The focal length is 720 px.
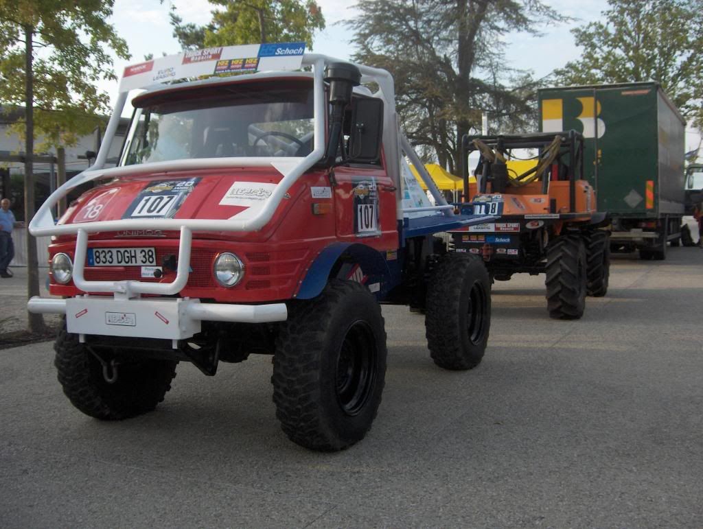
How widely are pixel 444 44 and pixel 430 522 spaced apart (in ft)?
98.3

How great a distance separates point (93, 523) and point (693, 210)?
82.2 feet

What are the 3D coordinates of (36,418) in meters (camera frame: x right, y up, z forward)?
(-2.30, -1.13, 5.26)

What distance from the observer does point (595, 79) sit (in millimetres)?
33469

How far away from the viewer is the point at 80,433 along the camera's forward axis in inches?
192

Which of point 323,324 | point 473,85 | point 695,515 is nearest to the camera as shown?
point 695,515

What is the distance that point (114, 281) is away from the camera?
4.30m

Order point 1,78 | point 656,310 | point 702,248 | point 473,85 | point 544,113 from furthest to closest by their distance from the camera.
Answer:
point 473,85 > point 702,248 > point 544,113 > point 656,310 > point 1,78

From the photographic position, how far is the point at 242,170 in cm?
444

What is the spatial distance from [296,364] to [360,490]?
30.5 inches

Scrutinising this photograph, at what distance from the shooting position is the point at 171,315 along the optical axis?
392cm

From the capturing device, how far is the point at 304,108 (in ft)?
15.7

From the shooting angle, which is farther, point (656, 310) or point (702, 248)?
point (702, 248)

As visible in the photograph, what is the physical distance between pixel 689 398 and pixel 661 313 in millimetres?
4576

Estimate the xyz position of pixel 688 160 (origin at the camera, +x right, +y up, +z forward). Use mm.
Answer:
(13771, 4259, 29438)

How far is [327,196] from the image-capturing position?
4.58 metres

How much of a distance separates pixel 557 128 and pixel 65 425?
12962 millimetres

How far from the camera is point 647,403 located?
548cm

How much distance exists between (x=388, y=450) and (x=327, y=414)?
0.54m

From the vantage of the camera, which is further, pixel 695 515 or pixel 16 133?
pixel 16 133

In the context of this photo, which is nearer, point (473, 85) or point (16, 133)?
point (16, 133)

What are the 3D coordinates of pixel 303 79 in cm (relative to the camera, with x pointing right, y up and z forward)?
(-32, 123, 479)

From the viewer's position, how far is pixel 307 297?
412cm
